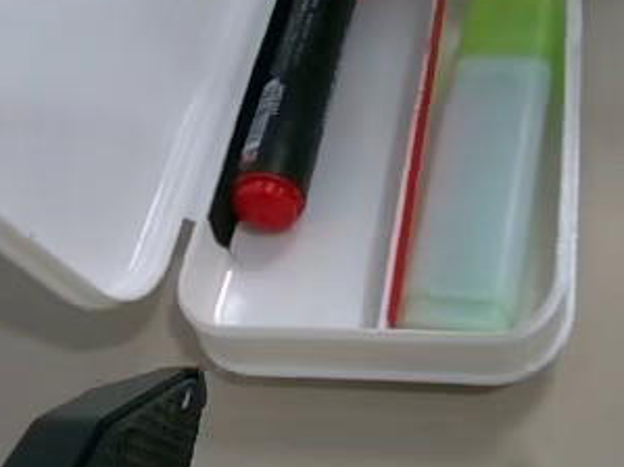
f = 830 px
1. Checking: how far is the point at (x=249, y=130) from my camera right now?
22.8 centimeters
2. Distance of the point at (x=437, y=219) from the lens?
19.3 centimeters
3. Give me the range from the camera to the point at (x=378, y=51).
24.6 centimeters
